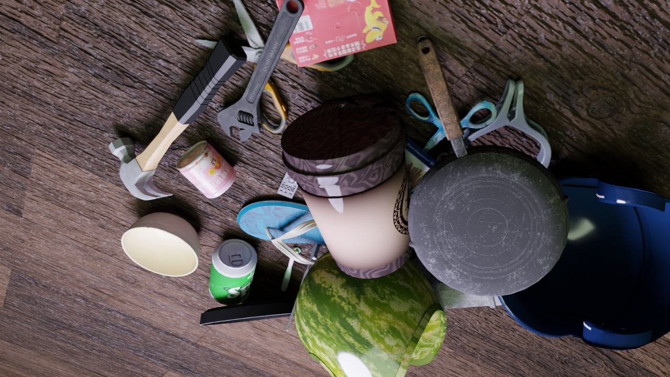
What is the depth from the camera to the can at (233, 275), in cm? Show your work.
Opposite edges: (233, 239), (233, 304)
Physical span across the view ≈ 13.4 cm
Span in the image = 304 - 239 = 65 px
Focal length ≈ 480 px
Distance from the camera = focal length × physical span / span in the image = 480 × 13.4 / 65 = 99.0 cm
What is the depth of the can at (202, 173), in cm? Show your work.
Opposite edges: (186, 150), (227, 190)
Physical span across the view ≈ 9.4 cm
Span in the image = √((227 - 186)² + (190 - 150)²) = 57 px
Distance from the camera = focal length × physical span / span in the image = 480 × 9.4 / 57 = 79.2 cm
